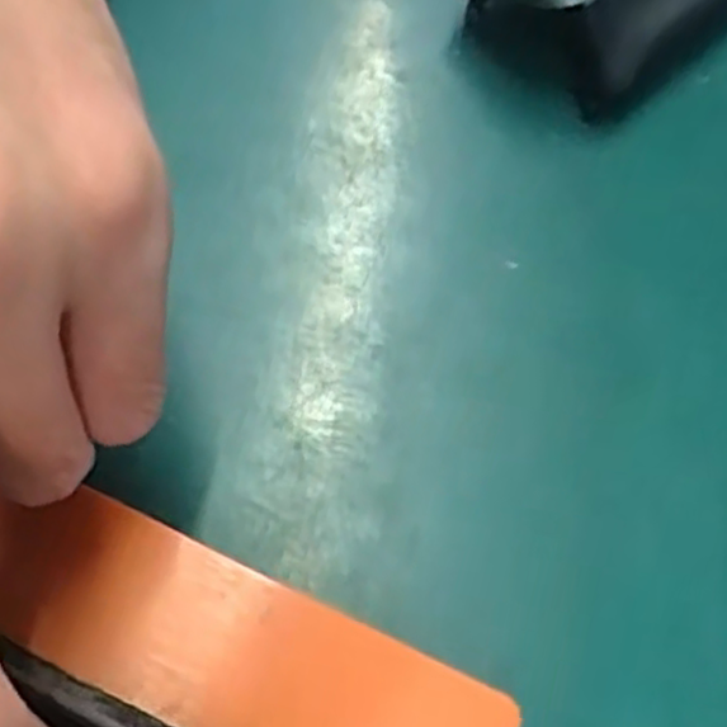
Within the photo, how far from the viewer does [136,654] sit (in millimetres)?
149

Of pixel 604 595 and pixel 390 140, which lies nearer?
pixel 604 595

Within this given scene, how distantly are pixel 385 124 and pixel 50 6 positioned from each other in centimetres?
10.5

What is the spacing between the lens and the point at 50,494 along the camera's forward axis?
0.464ft

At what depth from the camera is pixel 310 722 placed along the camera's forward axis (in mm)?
145

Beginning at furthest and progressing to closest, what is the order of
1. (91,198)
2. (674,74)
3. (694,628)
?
(674,74) → (694,628) → (91,198)

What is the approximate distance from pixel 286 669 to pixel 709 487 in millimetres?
92

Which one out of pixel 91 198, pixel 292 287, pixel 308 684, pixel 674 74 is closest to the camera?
pixel 91 198

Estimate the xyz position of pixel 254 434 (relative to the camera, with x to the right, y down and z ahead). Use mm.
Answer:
(-22, 15, 184)

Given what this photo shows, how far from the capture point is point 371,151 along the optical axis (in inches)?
8.36

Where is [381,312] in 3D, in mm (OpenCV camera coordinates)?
(4, -10, 196)

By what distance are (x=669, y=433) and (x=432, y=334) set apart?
2.05 inches

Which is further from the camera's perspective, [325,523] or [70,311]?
[325,523]

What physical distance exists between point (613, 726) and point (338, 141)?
138 mm

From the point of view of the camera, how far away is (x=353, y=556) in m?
0.17

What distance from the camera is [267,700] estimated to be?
14.7 cm

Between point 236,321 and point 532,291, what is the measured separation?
0.06 metres

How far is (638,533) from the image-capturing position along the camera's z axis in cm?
17.6

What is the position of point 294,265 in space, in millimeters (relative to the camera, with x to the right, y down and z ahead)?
(-15, -20, 199)

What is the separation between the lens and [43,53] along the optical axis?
0.380ft

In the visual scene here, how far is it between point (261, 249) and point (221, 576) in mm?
77

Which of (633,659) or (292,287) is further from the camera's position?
(292,287)

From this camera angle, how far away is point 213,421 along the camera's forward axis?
0.18 metres
